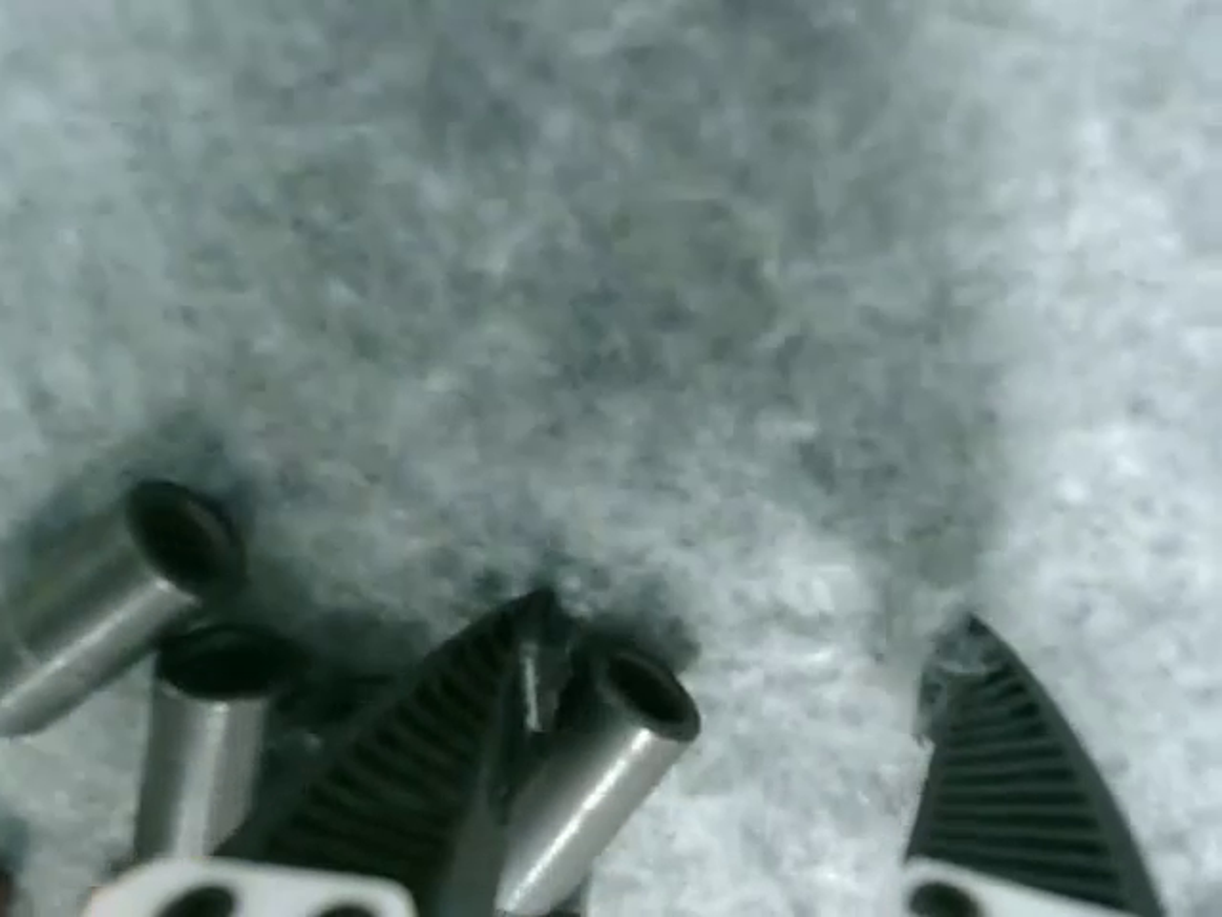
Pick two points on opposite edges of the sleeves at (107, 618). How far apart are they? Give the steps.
Physical span ≈ 1.7 cm
Endpoints: (52, 548), (140, 659)
Span in the image = sqrt((140 - 52)^2 + (659 - 548)^2) = 142 px
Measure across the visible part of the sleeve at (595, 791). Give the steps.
Physical span ≈ 1.5 cm
Endpoints: (527, 759), (634, 810)
Span in the image = sqrt((634 - 527)^2 + (810 - 759)^2) = 119 px
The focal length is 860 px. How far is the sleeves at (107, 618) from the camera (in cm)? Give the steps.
Distance from the camera = focal length * physical span / span in the image = 860 * 1.7 / 142 = 10.3 cm
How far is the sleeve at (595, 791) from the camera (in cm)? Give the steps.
Distance from the camera = focal length * physical span / span in the image = 860 * 1.5 / 119 = 10.8 cm
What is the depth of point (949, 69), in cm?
9.3
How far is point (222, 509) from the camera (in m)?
0.106
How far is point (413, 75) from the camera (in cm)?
9.1
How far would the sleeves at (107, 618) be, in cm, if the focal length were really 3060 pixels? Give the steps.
Distance from the camera = focal length * physical span / span in the image = 3060 * 1.7 / 142 = 36.6 cm
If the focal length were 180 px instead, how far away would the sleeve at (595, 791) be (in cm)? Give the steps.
Distance from the camera = focal length * physical span / span in the image = 180 * 1.5 / 119 = 2.3 cm
